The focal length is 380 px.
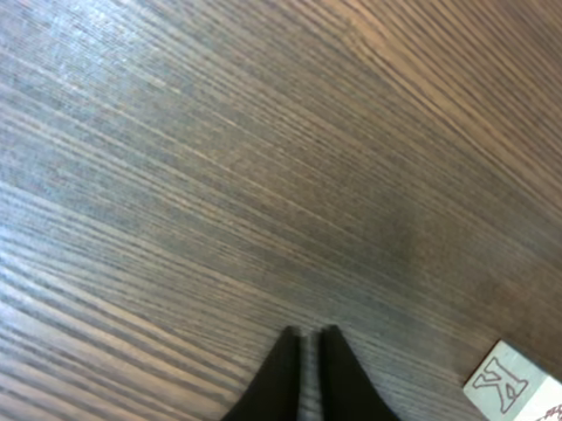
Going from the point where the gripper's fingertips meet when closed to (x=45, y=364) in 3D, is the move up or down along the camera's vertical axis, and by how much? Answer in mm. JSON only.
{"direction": "down", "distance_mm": 19}

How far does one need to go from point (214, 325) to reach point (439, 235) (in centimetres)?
9.6

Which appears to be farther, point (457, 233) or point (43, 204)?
point (457, 233)

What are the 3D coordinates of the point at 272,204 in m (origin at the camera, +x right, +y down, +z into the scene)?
(-0.003, -0.002, 0.138)

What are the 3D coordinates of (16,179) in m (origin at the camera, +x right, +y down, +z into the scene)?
(-0.081, -0.010, 0.124)

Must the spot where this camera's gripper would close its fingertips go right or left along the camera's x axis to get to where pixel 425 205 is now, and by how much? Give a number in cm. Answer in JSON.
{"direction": "right", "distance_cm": 5.0}

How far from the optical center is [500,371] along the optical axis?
6.25 inches

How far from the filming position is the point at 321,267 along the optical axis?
14.6 centimetres

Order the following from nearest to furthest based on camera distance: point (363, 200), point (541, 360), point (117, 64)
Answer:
point (117, 64), point (363, 200), point (541, 360)

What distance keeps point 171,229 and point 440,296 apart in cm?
11.3

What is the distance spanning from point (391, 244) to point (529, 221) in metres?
0.066

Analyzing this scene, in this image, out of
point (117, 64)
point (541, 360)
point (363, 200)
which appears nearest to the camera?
point (117, 64)

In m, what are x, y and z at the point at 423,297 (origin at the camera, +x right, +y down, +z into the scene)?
(0.061, 0.037, 0.156)

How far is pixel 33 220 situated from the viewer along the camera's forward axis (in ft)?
0.417

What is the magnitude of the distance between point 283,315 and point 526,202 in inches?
4.49

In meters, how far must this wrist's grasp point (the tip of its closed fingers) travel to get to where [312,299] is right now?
0.054

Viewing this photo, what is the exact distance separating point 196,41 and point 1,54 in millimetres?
55

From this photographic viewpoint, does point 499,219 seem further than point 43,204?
Yes

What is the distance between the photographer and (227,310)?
0.144m

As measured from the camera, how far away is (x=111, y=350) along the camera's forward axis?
14.0 cm

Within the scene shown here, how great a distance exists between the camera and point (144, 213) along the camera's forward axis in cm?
13.2

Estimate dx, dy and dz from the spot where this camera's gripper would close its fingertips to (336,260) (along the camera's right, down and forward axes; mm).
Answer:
(14, -15, 52)

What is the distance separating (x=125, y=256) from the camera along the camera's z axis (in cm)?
13.4

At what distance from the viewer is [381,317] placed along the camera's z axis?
15.5 centimetres

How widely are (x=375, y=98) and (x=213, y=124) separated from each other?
5.8 centimetres

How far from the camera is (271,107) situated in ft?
0.430

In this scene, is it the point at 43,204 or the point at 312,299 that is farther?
the point at 312,299
